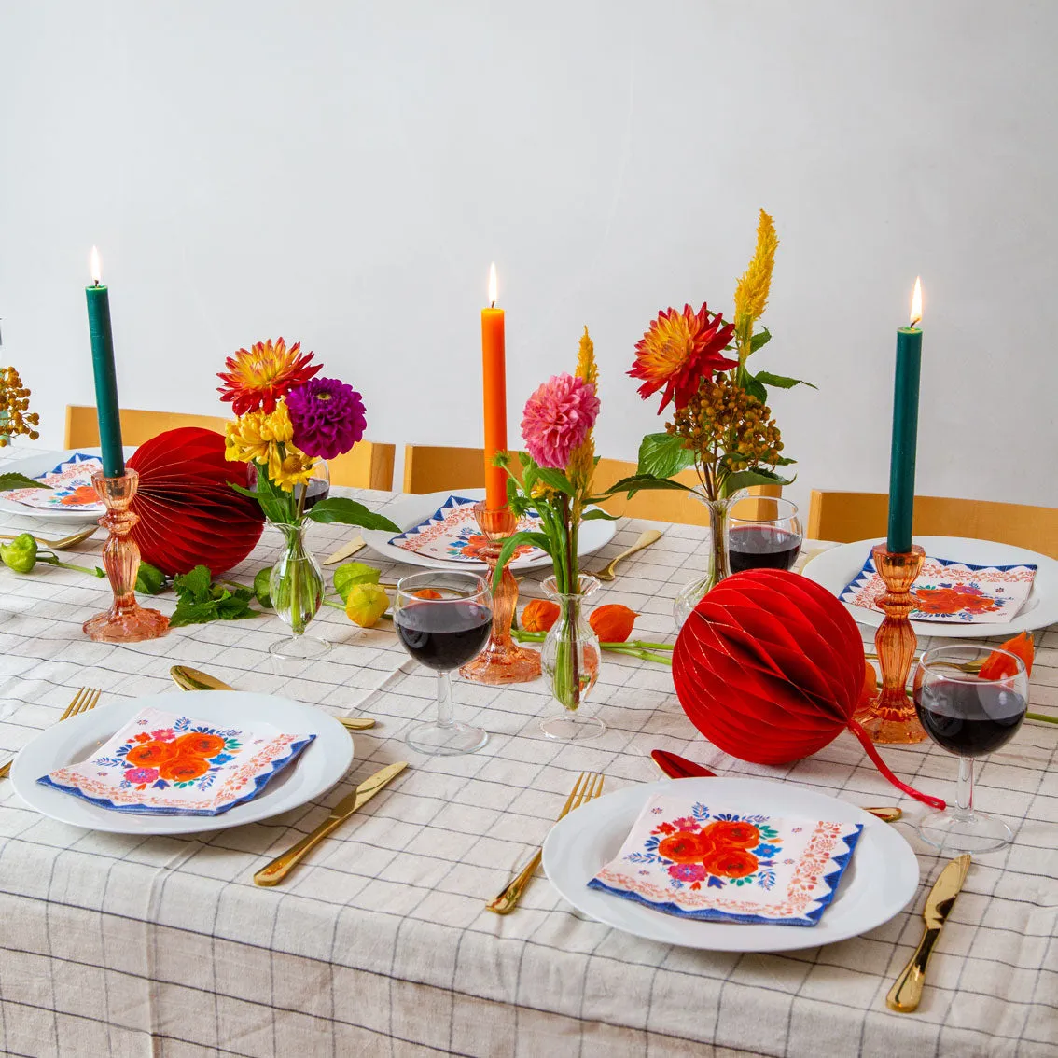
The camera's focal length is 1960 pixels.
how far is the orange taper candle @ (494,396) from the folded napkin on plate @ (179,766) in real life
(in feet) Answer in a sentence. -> They're about 1.4 feet apart.
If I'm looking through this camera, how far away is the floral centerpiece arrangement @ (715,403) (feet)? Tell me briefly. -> 5.6 feet or so.
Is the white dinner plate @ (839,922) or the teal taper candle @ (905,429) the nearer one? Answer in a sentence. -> The white dinner plate is closest.
